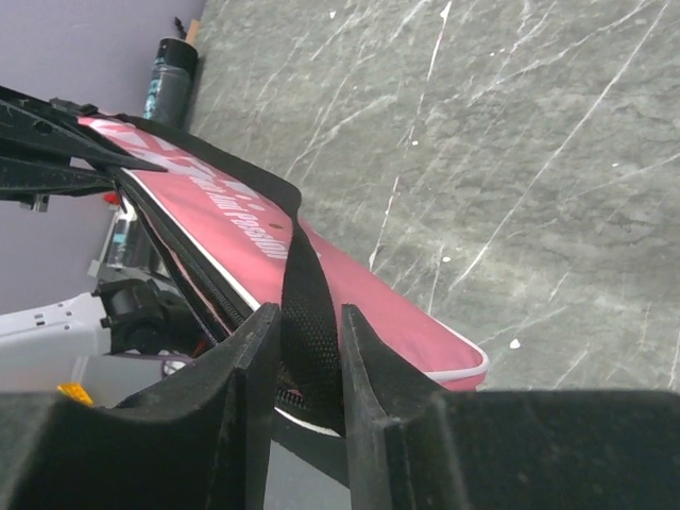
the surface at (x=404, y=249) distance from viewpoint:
50.9 centimetres
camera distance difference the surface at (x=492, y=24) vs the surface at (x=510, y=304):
6.7 centimetres
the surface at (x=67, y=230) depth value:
77.6 centimetres
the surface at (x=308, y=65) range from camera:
65.0 centimetres
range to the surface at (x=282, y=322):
15.4 centimetres
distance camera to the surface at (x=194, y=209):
25.9 centimetres
